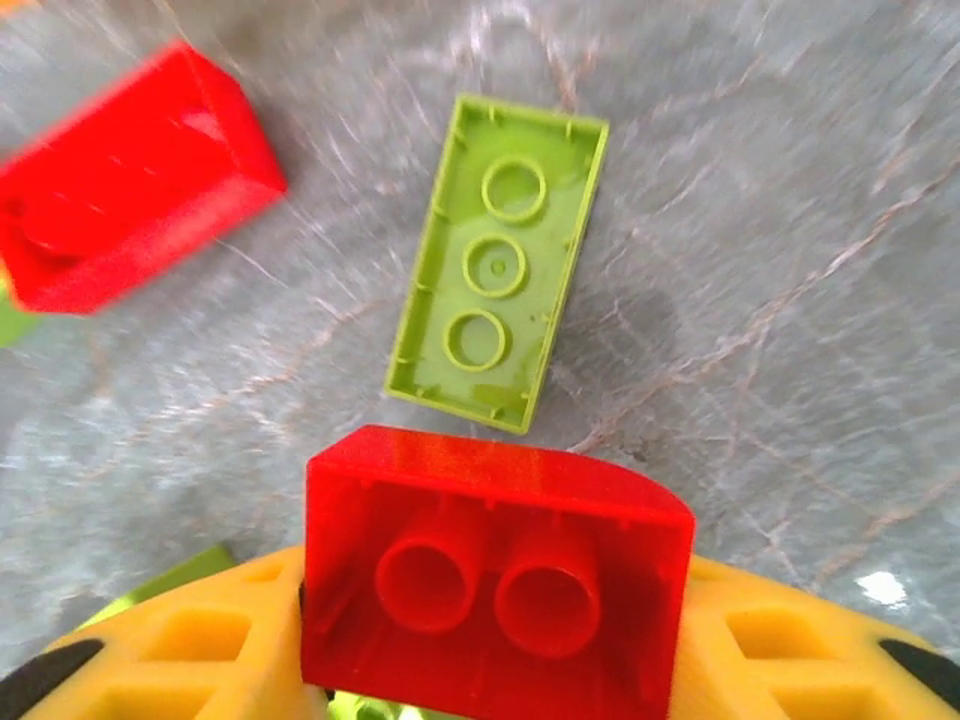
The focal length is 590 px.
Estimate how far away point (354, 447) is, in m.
0.079
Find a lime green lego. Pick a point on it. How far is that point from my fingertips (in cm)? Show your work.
Where the fingertips would meet: at (488, 575), depth ≈ 9.3 cm
Lime green lego: at (518, 173), depth ≈ 12.1 cm
Ahead = object depth - fingertip depth = 12.1 - 9.3 = 2.8 cm
Right of the fingertips ≈ 0.6 cm
Down from the fingertips ≈ -7.3 cm
Distance = sqrt(ahead^2 + right^2 + down^2) = sqrt(2.8^2 + 0.6^2 + (-7.3)^2) = 7.8 cm
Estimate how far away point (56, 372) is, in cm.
15.8
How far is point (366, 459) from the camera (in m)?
0.073
